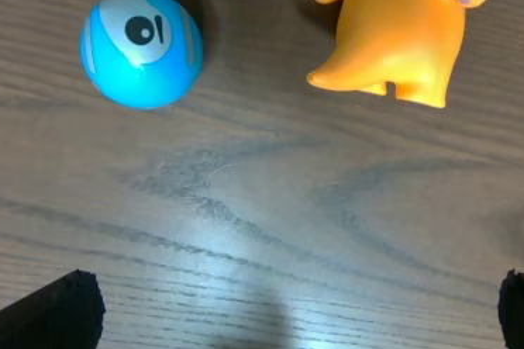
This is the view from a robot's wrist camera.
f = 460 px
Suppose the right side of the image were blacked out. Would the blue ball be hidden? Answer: no
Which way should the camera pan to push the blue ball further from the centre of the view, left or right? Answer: right
